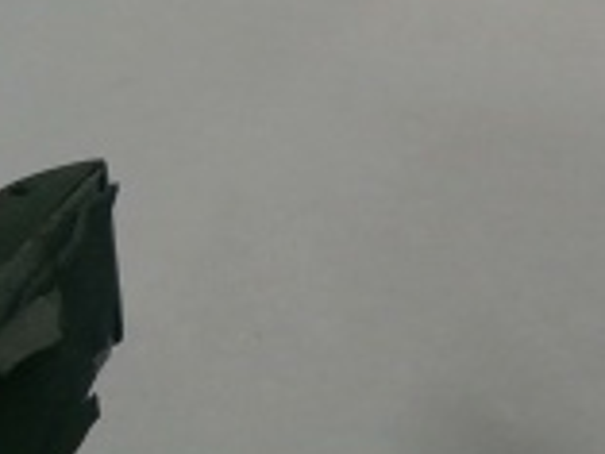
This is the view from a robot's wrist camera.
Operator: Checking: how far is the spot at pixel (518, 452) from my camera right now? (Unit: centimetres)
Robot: 14.1 centimetres
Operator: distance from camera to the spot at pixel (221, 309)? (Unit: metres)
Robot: 0.163 metres
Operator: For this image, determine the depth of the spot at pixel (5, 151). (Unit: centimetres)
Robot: 19.2 centimetres
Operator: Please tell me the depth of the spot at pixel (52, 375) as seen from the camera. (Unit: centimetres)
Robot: 8.2 centimetres
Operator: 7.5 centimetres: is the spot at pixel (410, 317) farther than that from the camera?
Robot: yes
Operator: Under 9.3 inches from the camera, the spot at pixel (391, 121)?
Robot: yes
